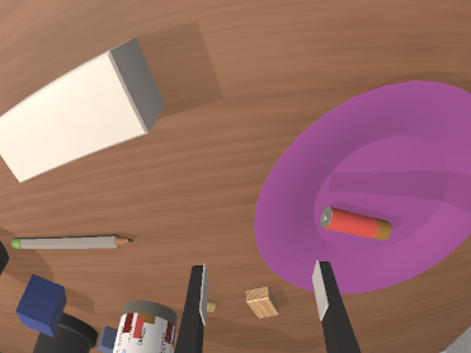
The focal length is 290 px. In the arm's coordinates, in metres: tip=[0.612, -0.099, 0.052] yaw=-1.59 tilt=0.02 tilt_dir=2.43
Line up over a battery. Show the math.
Battery: at (354, 224)
Spot straight below the gripper: (255, 173)
Gap right in the picture: about 0.063 m
Gap up in the picture: about -0.028 m
Picture right, in the arm's axes = (cos(yaw), sin(yaw)) = (cos(-1.59), sin(-1.59)) = (-0.019, -1.000)
Picture up, in the arm's axes = (-sin(yaw), cos(yaw)) = (1.000, -0.019)
Move = gap right * picture right + gap up * picture up = 0.063 * (-0.019, -1.000) + (-0.028) * (1.000, -0.019) = (-0.029, -0.062) m
Target = tip + move = (0.612, -0.099) + (-0.029, -0.062) = (0.583, -0.161) m
Length of the move = sqrt((-0.029)^2 + (-0.062)^2) = 0.068 m
Lined up before the move (within 0.02 m)? 0.068 >= 0.02, so no
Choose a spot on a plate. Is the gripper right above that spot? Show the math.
Plate: at (385, 174)
Spot straight below the gripper: (255, 173)
Gap right in the picture: about 0.080 m
Gap up in the picture: about 0.002 m
Picture right, in the arm's axes = (cos(yaw), sin(yaw)) = (cos(-1.59), sin(-1.59)) = (-0.019, -1.000)
Picture up, in the arm's axes = (-sin(yaw), cos(yaw)) = (1.000, -0.019)
Move = gap right * picture right + gap up * picture up = 0.080 * (-0.019, -1.000) + 0.002 * (1.000, -0.019) = (0.000, -0.080) m
Target = tip + move = (0.612, -0.099) + (0.000, -0.080) = (0.612, -0.179) m
Length of the move = sqrt(0.000^2 + (-0.080)^2) = 0.080 m
Lined up (within 0.02 m)? 0.080 >= 0.02, so no
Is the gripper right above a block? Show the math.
Block: at (79, 113)
Spot straight below the gripper: (255, 173)
Gap right in the picture: about -0.076 m
Gap up in the picture: about 0.057 m
Picture right, in the arm's axes = (cos(yaw), sin(yaw)) = (cos(-1.59), sin(-1.59)) = (-0.019, -1.000)
Picture up, in the arm's axes = (-sin(yaw), cos(yaw)) = (1.000, -0.019)
Move = gap right * picture right + gap up * picture up = -0.076 * (-0.019, -1.000) + 0.057 * (1.000, -0.019) = (0.058, 0.075) m
Target = tip + move = (0.612, -0.099) + (0.058, 0.075) = (0.670, -0.024) m
Length of the move = sqrt(0.058^2 + 0.075^2) = 0.095 m
Lined up (within 0.02 m)? 0.095 >= 0.02, so no
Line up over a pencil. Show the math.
Pencil: at (70, 241)
Spot straight below the gripper: (255, 173)
Gap right in the picture: about -0.144 m
Gap up in the picture: about -0.057 m
Picture right, in the arm's axes = (cos(yaw), sin(yaw)) = (cos(-1.59), sin(-1.59)) = (-0.019, -1.000)
Picture up, in the arm's axes = (-sin(yaw), cos(yaw)) = (1.000, -0.019)
Move = gap right * picture right + gap up * picture up = -0.144 * (-0.019, -1.000) + (-0.057) * (1.000, -0.019) = (-0.054, 0.145) m
Target = tip + move = (0.612, -0.099) + (-0.054, 0.145) = (0.558, 0.046) m
Length of the move = sqrt((-0.054)^2 + 0.145^2) = 0.155 m
Lined up before the move (within 0.02 m)? 0.155 >= 0.02, so no
